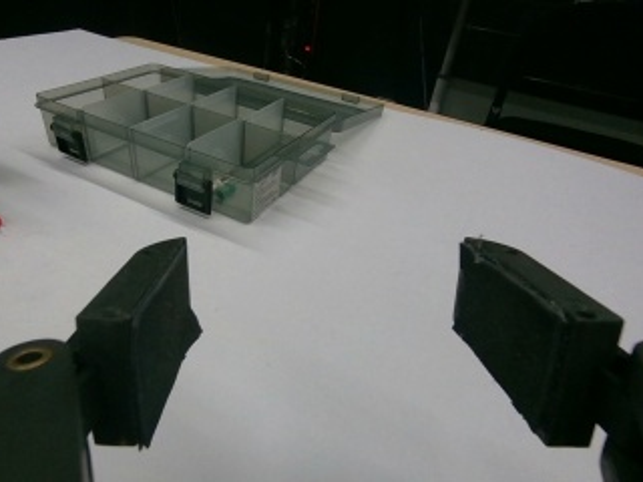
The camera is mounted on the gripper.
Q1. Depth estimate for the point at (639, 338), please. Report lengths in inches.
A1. 9.9 in

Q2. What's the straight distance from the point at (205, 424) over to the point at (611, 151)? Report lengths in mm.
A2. 1089 mm

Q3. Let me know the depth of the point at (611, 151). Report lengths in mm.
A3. 988 mm

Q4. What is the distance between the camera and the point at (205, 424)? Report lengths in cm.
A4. 16.9 cm

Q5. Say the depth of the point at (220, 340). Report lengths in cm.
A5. 20.5 cm

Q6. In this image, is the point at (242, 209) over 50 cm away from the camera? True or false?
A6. false

